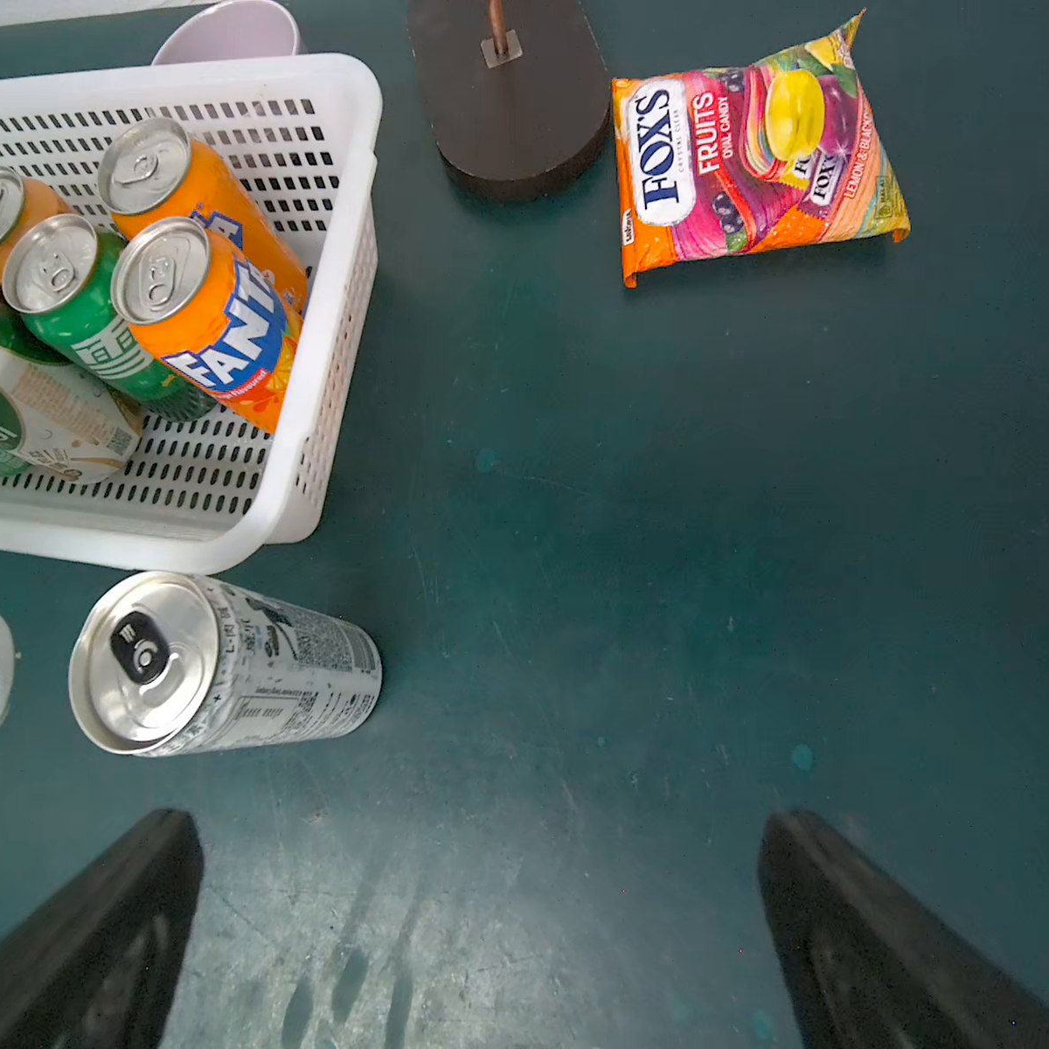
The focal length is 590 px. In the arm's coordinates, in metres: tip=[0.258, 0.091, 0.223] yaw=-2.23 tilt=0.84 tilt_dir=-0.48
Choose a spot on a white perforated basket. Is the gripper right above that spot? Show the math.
White perforated basket: pixel (219, 489)
Spot straight below the gripper: (553, 783)
Offset right in the picture: about -0.206 m
Offset up in the picture: about 0.158 m
Picture right, in the arm's axes = (cos(yaw), sin(yaw)) = (cos(-2.23), sin(-2.23)) = (-0.612, -0.790)
Picture up, in the arm's axes = (-sin(yaw), cos(yaw)) = (0.790, -0.612)
Move = offset right * picture right + offset up * picture up = -0.206 * (-0.612, -0.790) + 0.158 * (0.790, -0.612) = (0.251, 0.066) m
Goal = tip + move = (0.258, 0.091) + (0.251, 0.066) = (0.509, 0.157) m
Distance to move = sqrt(0.251^2 + 0.066^2) = 0.260 m
Lined up (within 0.02 m)? 0.260 >= 0.02, so no
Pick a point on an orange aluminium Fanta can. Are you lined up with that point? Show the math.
Orange aluminium Fanta can: pixel (202, 311)
Spot straight below the gripper: (553, 783)
Offset right in the picture: about -0.146 m
Offset up in the picture: about 0.190 m
Picture right, in the arm's axes = (cos(yaw), sin(yaw)) = (cos(-2.23), sin(-2.23)) = (-0.612, -0.790)
Picture up, in the arm's axes = (-sin(yaw), cos(yaw)) = (0.790, -0.612)
Move = offset right * picture right + offset up * picture up = -0.146 * (-0.612, -0.790) + 0.190 * (0.790, -0.612) = (0.239, -0.001) m
Goal = tip + move = (0.258, 0.091) + (0.239, -0.001) = (0.497, 0.090) m
Distance to move = sqrt(0.239^2 + (-0.001)^2) = 0.239 m
Lined up (within 0.02 m)? 0.239 >= 0.02, so no
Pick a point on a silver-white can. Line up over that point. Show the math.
Silver-white can: pixel (202, 664)
Spot straight below the gripper: (553, 783)
Offset right in the picture: about -0.102 m
Offset up in the picture: about 0.036 m
Picture right, in the arm's axes = (cos(yaw), sin(yaw)) = (cos(-2.23), sin(-2.23)) = (-0.612, -0.790)
Picture up, in the arm's axes = (-sin(yaw), cos(yaw)) = (0.790, -0.612)
Move = offset right * picture right + offset up * picture up = -0.102 * (-0.612, -0.790) + 0.036 * (0.790, -0.612) = (0.091, 0.059) m
Goal = tip + move = (0.258, 0.091) + (0.091, 0.059) = (0.349, 0.150) m
Distance to move = sqrt(0.091^2 + 0.059^2) = 0.108 m
Lined up to begin with (within 0.02 m)? 0.108 >= 0.02, so no
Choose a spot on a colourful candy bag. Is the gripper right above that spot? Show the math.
Colourful candy bag: pixel (756, 165)
Spot straight below the gripper: (553, 783)
Offset right in the picture: about 0.131 m
Offset up in the picture: about 0.308 m
Picture right, in the arm's axes = (cos(yaw), sin(yaw)) = (cos(-2.23), sin(-2.23)) = (-0.612, -0.790)
Picture up, in the arm's axes = (-sin(yaw), cos(yaw)) = (0.790, -0.612)
Move = offset right * picture right + offset up * picture up = 0.131 * (-0.612, -0.790) + 0.308 * (0.790, -0.612) = (0.163, -0.292) m
Goal = tip + move = (0.258, 0.091) + (0.163, -0.292) = (0.421, -0.201) m
Distance to move = sqrt(0.163^2 + (-0.292)^2) = 0.334 m
Lined up (within 0.02 m)? 0.334 >= 0.02, so no
